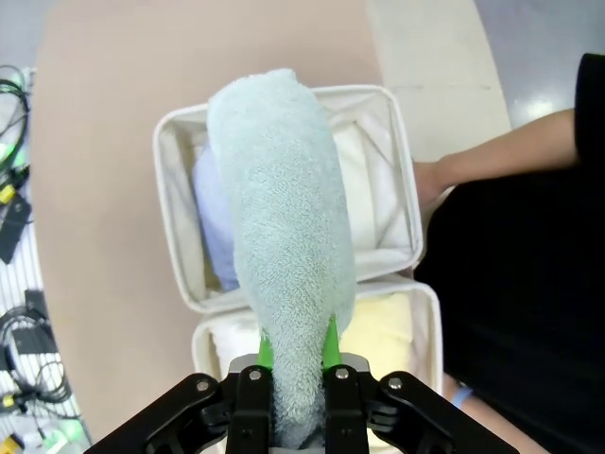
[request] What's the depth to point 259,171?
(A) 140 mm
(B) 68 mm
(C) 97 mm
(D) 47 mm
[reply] A
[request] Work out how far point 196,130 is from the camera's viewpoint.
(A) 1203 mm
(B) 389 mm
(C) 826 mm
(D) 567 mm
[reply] B
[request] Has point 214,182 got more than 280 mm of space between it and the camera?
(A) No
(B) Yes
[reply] B
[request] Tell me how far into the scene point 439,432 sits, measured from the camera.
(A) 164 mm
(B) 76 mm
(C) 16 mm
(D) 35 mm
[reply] B
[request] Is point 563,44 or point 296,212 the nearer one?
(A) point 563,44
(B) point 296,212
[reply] B
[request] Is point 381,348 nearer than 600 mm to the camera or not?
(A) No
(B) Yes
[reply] B
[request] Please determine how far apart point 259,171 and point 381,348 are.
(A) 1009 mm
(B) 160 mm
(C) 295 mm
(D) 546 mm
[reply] C
